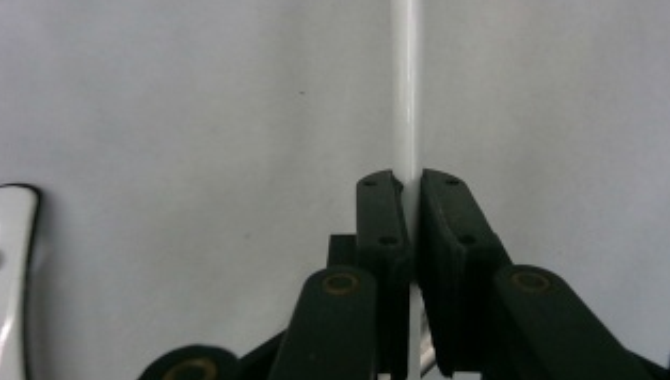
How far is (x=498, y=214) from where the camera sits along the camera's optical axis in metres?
0.141

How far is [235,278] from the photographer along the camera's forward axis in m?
0.136

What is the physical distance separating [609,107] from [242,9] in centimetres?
12.0

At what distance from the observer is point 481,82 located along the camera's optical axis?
0.462 feet

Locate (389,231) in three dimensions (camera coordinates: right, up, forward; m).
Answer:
(0.009, -0.007, 0.078)

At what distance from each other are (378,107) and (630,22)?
9.0 cm

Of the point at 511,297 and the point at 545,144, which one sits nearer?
the point at 511,297

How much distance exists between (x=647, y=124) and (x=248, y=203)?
0.429ft

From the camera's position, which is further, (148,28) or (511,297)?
(148,28)

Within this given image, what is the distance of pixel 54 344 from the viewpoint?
133mm

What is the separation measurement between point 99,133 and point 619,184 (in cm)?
15.9

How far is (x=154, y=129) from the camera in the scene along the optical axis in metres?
0.134

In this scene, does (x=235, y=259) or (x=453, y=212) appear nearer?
(x=453, y=212)

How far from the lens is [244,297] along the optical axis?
0.446ft

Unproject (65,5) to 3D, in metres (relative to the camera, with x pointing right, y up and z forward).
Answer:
(-0.075, 0.052, 0.133)

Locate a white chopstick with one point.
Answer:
[404, 50]

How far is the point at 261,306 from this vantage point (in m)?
0.136

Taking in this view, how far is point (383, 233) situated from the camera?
0.078 metres
